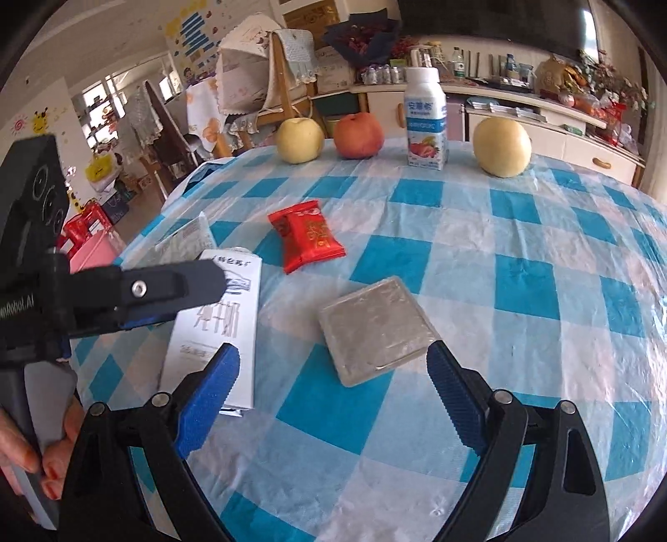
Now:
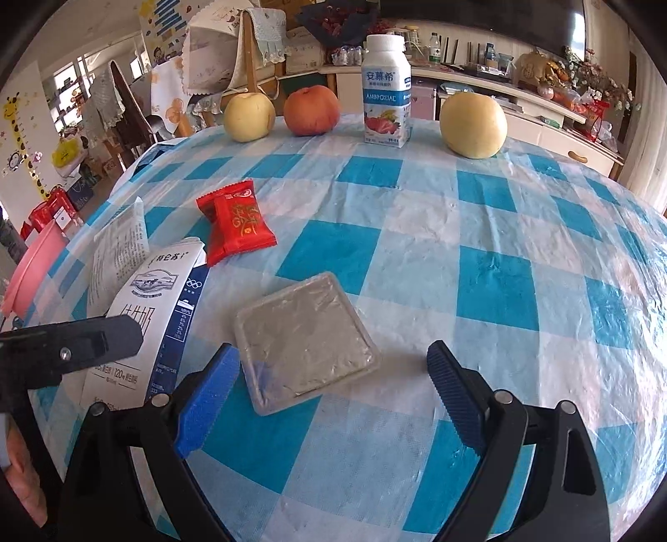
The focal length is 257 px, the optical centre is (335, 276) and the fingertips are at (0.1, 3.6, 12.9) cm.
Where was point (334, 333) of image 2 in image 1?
[404, 322]
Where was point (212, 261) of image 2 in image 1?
[289, 268]
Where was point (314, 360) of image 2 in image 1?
[390, 342]
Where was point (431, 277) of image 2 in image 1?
[474, 279]
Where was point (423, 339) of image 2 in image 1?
[470, 327]
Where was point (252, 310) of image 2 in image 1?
[335, 306]
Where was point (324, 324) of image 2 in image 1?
[395, 315]
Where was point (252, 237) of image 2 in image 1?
[325, 248]
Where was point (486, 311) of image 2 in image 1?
[517, 305]
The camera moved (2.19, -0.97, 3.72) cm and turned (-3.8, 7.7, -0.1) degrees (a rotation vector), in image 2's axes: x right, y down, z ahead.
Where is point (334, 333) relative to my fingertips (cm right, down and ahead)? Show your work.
In image 1: (404, 322)
Lens distortion: small
Corrected for the turn = (404, 322) rotated by (3.8, -7.7, 0.1) degrees = (368, 304)
Parallax in x = 368 - 334 = 34 px
Pixels from centre = 368 - 335 = 33 px
Depth = (focal length * move right - pixels from centre * move ahead) / parallax = (257 * 2.19 - 33 * 3.72) / 34 = (562.83 - 122.76) / 34 = 440.07 / 34 = 12.9 cm
Right of the camera = (x - centre x) * depth / focal length = (334 - 335) * 12.9 / 257 = -0.1 cm
Down from the camera = (y - centre y) * depth / focal length = (333 - 276) * 12.9 / 257 = 2.9 cm
Offset = (right, down, depth) - fingertips = (-0.1, 2.9, 12.9) - (0.1, 3.6, 12.9) = (-0.2, -0.7, 0.0) cm
Between the fingers? yes
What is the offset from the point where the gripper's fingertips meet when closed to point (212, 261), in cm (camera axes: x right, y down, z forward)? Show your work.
In image 1: (289, 268)
Lens distortion: too large to triangulate
Depth by eye ≈ 16.7 cm
Right of the camera ≈ -8.7 cm
Down from the camera ≈ -1.1 cm
Offset = (right, down, depth) - fingertips = (-8.7, -1.1, 16.7) - (0.1, 3.6, 12.9) = (-8.8, -4.7, 3.8) cm
Between the fingers? no
